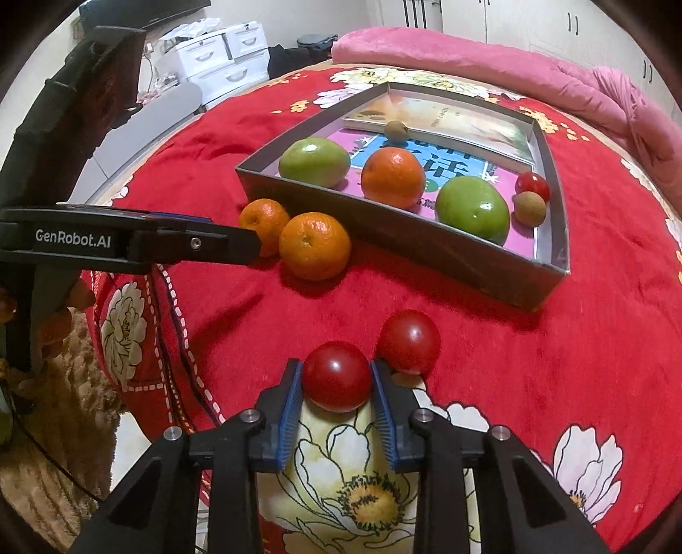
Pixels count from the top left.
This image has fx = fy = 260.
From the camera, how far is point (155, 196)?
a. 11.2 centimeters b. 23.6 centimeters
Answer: b
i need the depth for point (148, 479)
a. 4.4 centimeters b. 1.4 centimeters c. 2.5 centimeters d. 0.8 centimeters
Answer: a
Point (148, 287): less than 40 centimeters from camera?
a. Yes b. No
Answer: a
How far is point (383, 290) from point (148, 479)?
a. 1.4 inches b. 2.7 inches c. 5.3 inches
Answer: c
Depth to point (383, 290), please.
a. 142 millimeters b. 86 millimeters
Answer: a
